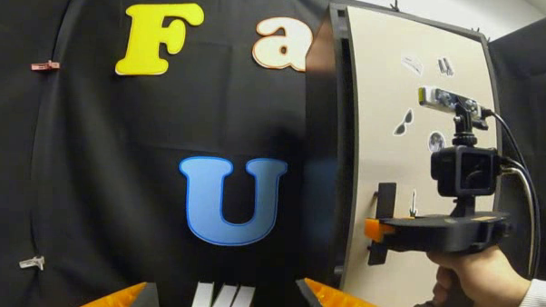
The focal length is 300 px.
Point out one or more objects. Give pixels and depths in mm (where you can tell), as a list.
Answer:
- handle (385, 203)
- tall cabinet (321, 163): 612 mm

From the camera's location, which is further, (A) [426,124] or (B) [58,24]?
(B) [58,24]

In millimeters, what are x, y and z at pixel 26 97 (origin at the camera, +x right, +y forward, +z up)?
(-705, 601, 186)

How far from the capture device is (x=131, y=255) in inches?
30.40

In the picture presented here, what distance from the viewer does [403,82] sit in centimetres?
49.3

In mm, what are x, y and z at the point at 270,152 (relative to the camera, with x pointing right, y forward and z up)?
(-7, 914, 5)

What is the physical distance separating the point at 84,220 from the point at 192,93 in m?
0.576

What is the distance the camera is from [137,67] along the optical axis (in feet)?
2.669

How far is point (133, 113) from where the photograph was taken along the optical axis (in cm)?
80.6

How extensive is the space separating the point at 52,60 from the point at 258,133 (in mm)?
751

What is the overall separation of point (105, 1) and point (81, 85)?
0.398m

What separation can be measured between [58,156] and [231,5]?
838mm

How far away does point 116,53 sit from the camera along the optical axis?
793mm

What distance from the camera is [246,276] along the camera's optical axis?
0.869m

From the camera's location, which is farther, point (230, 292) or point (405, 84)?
point (230, 292)

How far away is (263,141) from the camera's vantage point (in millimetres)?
911

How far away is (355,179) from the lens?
0.477 m
